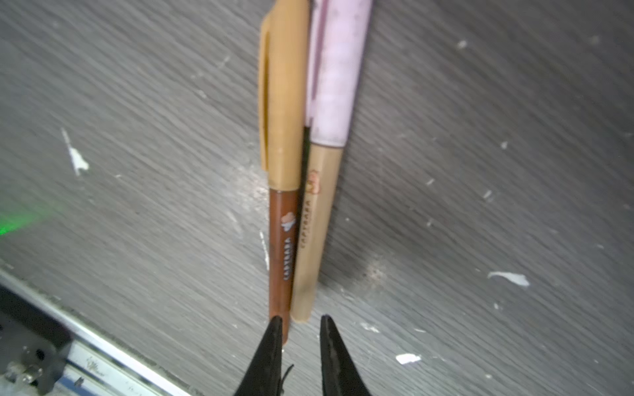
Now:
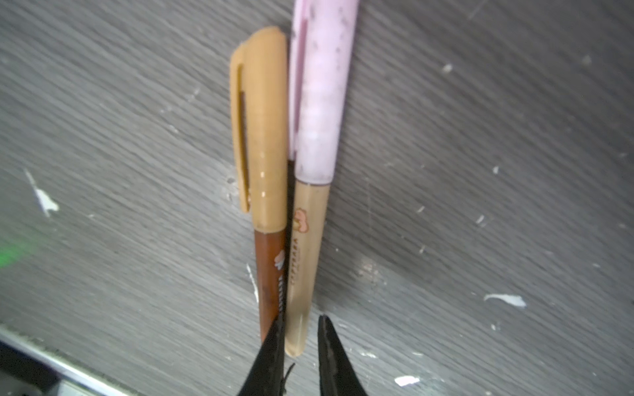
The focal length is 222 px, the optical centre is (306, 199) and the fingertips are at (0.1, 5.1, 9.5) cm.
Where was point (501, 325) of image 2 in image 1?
[504, 304]
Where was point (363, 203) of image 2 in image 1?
[375, 173]
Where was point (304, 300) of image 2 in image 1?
[312, 269]
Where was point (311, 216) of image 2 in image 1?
[324, 179]
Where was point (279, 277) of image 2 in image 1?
[286, 239]
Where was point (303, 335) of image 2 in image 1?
[309, 306]
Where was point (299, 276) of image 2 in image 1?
[308, 239]
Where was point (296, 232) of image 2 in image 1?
[309, 194]
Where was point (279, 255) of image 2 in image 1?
[288, 215]
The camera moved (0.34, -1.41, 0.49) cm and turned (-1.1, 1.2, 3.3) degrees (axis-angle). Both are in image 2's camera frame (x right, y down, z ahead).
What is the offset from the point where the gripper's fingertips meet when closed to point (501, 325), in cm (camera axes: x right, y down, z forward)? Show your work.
In image 1: (504, 304)
Lens distortion: small
With the camera's turn undone = (504, 304) rotated by (1.1, -1.2, -3.3) degrees = (500, 286)
Shift in y = 286 − 325 = -39 px
Pixels from centre = 286 − 199 = 87 px
Depth = (focal length × move down − pixels from centre × move ahead) / shift = (222 × (-1.41) − 87 × 0.49) / (-39) = (-313.02 − 42.63) / (-39) = -355.65 / (-39) = 9.1 cm
Right of the camera ≈ 8.0 cm
Down from the camera ≈ 4.8 cm
From the fingertips = (right, down, depth) − fingertips = (8.0, 4.8, 9.1) − (0.1, 5.1, 9.5) = (7.9, -0.3, -0.4) cm
Between the fingers? no
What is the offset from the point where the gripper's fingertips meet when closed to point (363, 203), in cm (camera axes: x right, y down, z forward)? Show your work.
In image 1: (375, 173)
Lens distortion: small
With the camera's turn undone = (375, 173) rotated by (1.1, -1.2, -3.3) degrees = (368, 165)
Shift in y = 165 − 203 = -38 px
Pixels from centre = 165 − 199 = -34 px
Depth = (focal length × move down − pixels from centre × move ahead) / shift = (222 × (-1.41) − (-34) × 0.49) / (-38) = (-313.02 − (-16.66)) / (-38) = -296.36 / (-38) = 7.8 cm
Right of the camera = (x − centre x) × depth / focal length = (363 − 306) × 7.8 / 222 = 2.0 cm
Down from the camera = (y − centre y) × depth / focal length = (203 − 199) × 7.8 / 222 = 0.1 cm
From the fingertips = (right, down, depth) − fingertips = (2.0, 0.1, 7.8) − (0.1, 5.1, 9.5) = (1.9, -5.0, -1.7) cm
Between the fingers? no
